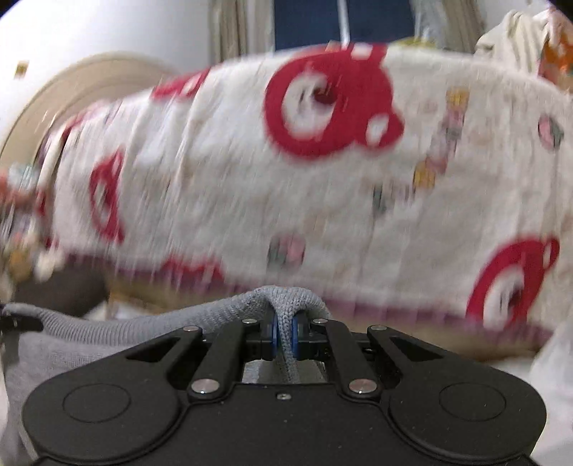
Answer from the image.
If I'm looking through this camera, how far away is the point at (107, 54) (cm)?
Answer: Somewhere near 104.6 centimetres.
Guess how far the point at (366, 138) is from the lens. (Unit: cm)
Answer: It's 38.3 centimetres away.
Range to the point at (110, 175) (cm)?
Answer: Approximately 56.0 centimetres.
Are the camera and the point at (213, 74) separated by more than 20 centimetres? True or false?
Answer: True.
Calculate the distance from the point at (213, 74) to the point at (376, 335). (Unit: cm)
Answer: Roughly 56.2 centimetres.
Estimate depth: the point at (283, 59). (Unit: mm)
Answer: I'd estimate 403 millimetres.
